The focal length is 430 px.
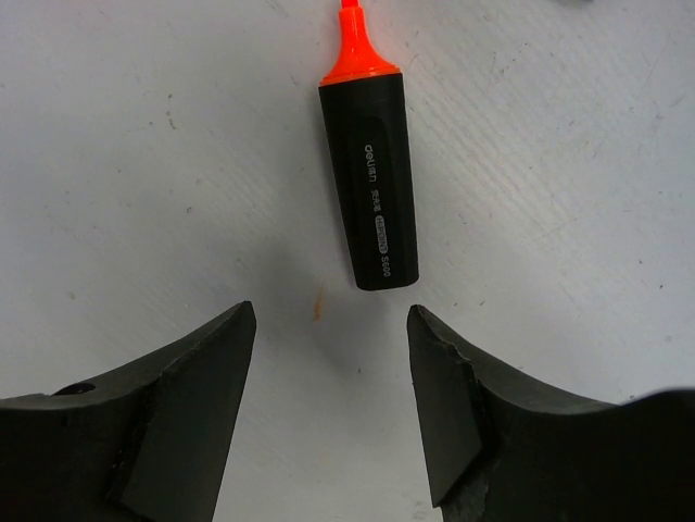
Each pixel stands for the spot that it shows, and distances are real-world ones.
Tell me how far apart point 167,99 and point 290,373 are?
11.8 cm

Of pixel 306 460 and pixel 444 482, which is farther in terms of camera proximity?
pixel 306 460

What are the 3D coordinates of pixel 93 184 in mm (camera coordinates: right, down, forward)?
(-98, -32, 163)

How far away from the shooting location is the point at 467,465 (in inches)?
3.12

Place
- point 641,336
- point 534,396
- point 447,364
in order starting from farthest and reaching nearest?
point 641,336
point 447,364
point 534,396

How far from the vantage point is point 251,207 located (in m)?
0.163

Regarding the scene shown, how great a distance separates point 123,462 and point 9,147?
0.154 metres

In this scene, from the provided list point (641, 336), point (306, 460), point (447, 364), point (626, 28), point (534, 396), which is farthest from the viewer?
point (306, 460)

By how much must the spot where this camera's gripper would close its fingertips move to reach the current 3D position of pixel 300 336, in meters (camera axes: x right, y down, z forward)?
(-0.014, 0.013, 0.030)

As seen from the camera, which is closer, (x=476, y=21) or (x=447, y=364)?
(x=447, y=364)

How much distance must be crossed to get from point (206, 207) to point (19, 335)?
0.108m

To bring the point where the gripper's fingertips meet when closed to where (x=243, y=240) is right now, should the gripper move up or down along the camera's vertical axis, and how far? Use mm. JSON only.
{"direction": "up", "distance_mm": 27}

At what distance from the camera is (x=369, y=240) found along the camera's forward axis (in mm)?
152

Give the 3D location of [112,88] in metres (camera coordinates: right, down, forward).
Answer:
(-0.085, -0.064, 0.151)

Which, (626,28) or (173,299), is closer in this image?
(626,28)

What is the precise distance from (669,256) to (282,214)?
0.489 ft

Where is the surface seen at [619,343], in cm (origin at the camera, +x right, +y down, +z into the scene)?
(11.2, 3.1, 17.4)

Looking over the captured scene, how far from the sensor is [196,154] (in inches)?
6.20

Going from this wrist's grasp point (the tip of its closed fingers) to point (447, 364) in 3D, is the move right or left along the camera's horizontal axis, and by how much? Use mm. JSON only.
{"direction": "right", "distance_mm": 29}

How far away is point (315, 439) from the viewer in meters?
0.196

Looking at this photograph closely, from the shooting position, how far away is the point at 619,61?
0.464 feet

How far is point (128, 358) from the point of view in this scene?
186 mm

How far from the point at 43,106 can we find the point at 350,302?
0.136 m

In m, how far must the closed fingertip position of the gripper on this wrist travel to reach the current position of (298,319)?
0.031

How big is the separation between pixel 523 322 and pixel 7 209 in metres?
0.213

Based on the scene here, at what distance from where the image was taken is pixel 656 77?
14.3cm

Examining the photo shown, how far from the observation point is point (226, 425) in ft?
0.387
